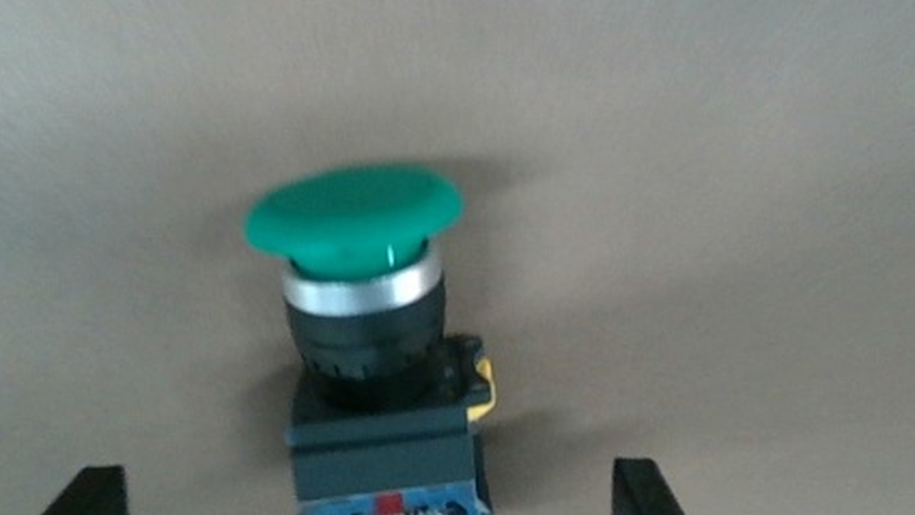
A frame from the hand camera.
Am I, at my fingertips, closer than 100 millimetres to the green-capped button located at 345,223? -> Yes.
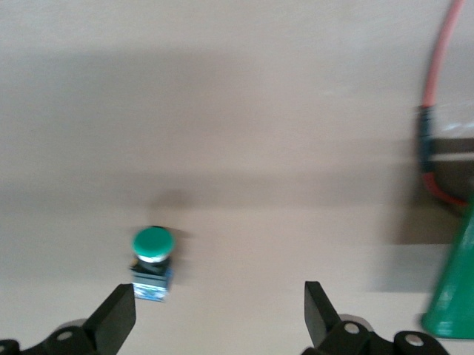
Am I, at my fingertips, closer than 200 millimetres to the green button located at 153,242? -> Yes.
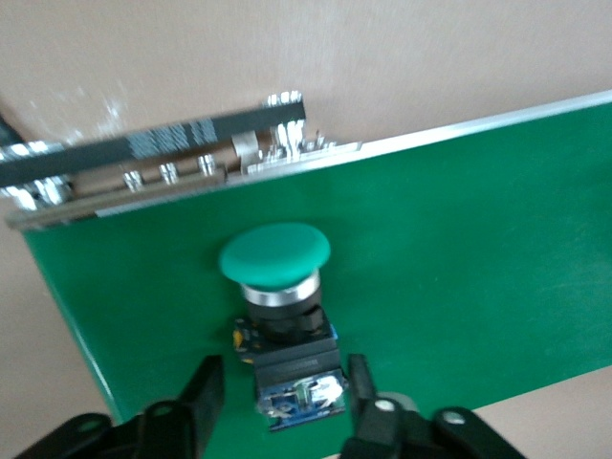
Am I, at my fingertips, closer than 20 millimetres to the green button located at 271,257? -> No.
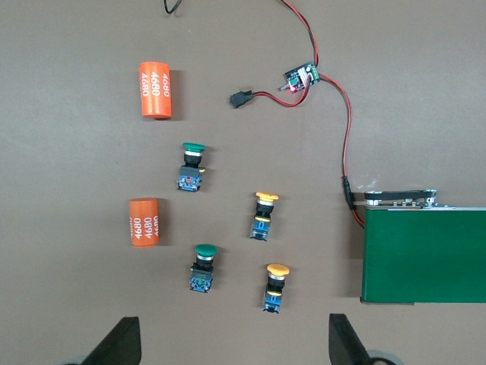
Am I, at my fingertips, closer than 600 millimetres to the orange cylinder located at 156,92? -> Yes.
